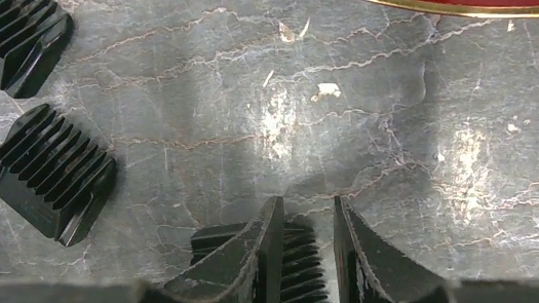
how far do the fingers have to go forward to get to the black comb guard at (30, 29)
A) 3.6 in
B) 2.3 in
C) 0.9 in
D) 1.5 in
B)
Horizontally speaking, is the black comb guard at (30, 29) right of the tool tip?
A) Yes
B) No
B)
